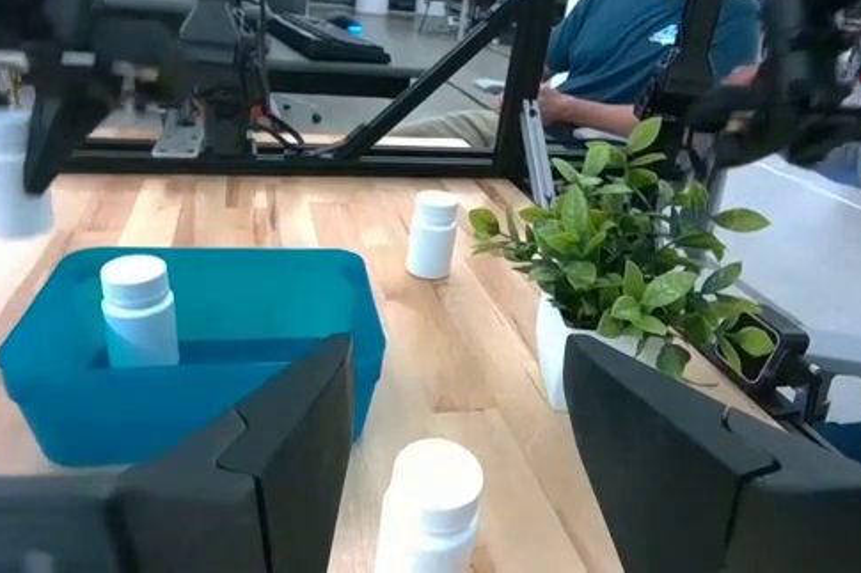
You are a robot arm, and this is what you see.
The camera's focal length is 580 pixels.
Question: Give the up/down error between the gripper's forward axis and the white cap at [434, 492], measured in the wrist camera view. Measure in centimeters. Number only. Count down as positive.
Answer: 10.3

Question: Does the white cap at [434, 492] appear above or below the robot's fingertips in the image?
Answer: below

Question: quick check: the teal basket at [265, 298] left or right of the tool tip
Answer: left

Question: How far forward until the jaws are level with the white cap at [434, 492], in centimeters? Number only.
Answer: 7.9

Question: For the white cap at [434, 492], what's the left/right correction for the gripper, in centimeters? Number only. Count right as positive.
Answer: -0.1

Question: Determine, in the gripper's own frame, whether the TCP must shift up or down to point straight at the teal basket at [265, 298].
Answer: down

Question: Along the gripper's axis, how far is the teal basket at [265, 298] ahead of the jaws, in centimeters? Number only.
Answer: 28.7

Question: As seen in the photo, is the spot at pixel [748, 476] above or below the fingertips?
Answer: below

